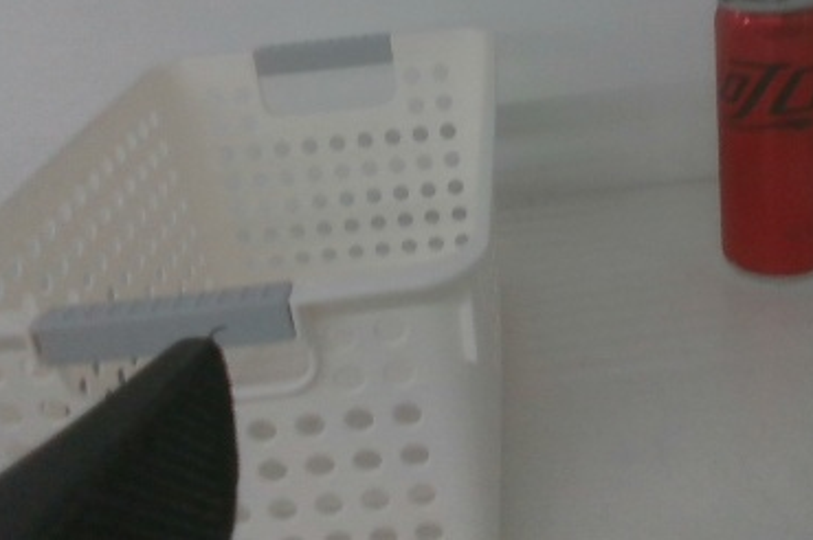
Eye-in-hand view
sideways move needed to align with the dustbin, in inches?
3.4 inches to the left
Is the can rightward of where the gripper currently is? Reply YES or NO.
YES
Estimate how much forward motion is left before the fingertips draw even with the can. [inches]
~13.2 inches
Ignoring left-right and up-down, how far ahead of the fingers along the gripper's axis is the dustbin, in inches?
~15.6 inches
